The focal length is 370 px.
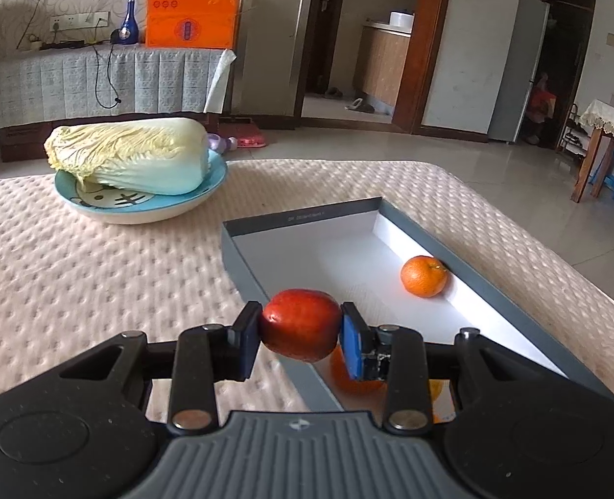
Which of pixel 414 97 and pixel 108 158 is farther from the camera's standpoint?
pixel 414 97

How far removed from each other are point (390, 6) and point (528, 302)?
374.8cm

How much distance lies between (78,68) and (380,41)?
8.692ft

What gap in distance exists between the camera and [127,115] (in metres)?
1.465

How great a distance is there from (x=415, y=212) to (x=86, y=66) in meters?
1.557

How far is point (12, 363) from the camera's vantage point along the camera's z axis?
0.184 meters

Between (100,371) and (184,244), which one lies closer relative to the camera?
(100,371)

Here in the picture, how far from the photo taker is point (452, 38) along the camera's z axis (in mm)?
2236

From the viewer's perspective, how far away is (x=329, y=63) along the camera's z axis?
322.6 centimetres

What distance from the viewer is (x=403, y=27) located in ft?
8.632

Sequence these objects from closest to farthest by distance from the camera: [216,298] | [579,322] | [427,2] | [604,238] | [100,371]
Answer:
[100,371] → [216,298] → [579,322] → [604,238] → [427,2]

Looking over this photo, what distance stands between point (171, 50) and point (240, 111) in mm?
726

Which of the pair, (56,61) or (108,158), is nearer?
(108,158)

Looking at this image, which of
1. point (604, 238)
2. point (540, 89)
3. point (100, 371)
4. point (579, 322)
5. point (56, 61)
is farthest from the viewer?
point (540, 89)

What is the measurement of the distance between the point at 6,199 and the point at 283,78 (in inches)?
77.09

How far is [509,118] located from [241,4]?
2.676 m

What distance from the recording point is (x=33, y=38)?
1317 millimetres

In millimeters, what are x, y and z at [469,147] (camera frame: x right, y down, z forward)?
(1367, -836, 2769)

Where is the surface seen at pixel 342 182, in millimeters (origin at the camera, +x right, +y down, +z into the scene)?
(51, -94, 506)

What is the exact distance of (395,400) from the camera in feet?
0.224

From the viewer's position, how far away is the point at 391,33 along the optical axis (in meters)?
2.769

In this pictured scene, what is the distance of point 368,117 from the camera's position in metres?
2.851

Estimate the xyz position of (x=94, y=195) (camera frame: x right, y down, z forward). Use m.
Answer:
(-0.245, -0.060, 0.369)
